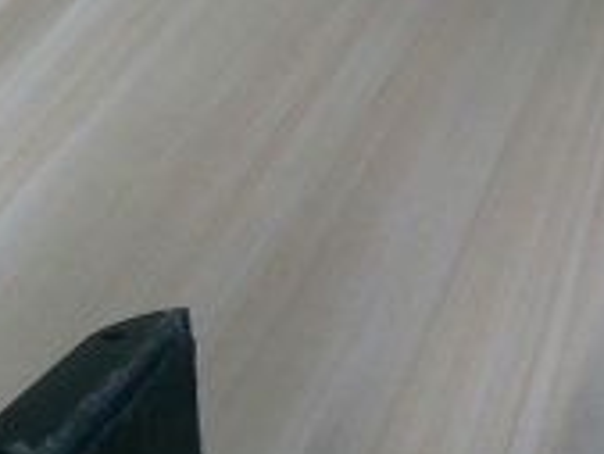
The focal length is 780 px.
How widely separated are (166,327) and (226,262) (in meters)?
0.06

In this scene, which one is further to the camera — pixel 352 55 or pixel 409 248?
pixel 352 55

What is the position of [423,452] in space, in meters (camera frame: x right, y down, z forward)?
(0.021, 0.039, 0.129)

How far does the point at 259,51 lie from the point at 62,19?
4.4cm

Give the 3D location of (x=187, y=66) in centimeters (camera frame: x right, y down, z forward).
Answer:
(-2.4, -3.5, 18.0)

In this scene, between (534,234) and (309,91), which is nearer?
(534,234)

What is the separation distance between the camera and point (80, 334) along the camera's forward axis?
0.14 metres

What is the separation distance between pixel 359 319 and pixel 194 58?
0.07m

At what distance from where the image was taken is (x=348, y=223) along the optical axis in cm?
15.6

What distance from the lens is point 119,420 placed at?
7.5 centimetres

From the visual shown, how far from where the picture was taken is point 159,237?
0.506ft

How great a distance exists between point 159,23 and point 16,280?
0.07 m

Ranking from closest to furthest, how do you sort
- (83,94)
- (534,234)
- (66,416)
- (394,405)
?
(66,416)
(394,405)
(534,234)
(83,94)

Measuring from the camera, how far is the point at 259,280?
0.15 m

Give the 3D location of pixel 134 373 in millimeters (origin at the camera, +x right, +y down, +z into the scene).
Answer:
(-16, 15, 80)

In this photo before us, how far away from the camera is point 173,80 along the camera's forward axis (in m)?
0.18

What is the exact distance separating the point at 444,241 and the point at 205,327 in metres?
0.05

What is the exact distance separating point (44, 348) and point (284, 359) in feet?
0.14

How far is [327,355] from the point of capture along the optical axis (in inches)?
5.49

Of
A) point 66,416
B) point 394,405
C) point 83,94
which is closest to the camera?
point 66,416

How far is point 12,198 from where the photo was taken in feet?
0.52

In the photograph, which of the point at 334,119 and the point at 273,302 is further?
the point at 334,119

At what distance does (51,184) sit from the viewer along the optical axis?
0.16 m
